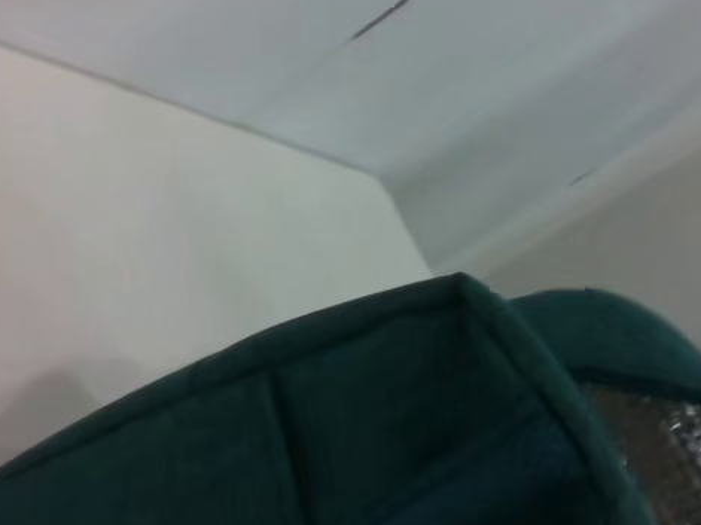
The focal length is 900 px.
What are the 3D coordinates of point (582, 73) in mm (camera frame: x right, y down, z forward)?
(209, -170, 814)

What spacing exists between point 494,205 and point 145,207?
2.352ft

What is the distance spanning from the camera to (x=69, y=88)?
18.03 inches

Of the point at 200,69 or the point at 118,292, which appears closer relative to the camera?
the point at 118,292

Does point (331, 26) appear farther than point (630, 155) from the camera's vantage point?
No

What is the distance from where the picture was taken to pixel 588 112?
93.5cm

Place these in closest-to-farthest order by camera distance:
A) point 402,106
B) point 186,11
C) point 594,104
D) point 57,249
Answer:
point 57,249 < point 186,11 < point 402,106 < point 594,104

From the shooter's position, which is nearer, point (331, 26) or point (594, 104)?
point (331, 26)

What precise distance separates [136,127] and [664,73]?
629 mm

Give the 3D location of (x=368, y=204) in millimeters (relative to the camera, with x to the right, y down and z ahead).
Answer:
(15, -50, 779)

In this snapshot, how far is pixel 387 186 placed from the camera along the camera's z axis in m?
0.863

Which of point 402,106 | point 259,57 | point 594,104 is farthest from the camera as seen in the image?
point 594,104

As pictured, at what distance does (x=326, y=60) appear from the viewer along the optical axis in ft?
1.891

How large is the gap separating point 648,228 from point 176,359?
1.109 metres

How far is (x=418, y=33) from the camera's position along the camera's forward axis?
23.58 inches

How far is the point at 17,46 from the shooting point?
0.431 meters

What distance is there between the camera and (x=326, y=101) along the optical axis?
63.2cm

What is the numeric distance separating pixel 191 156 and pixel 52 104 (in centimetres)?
10.7

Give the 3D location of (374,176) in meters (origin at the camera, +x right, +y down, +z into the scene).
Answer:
(0.022, -0.079, 0.824)

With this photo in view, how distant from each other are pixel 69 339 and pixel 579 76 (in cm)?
59.9

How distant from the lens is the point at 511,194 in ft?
3.590

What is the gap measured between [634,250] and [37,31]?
1.115 m

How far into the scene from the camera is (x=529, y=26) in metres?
0.667
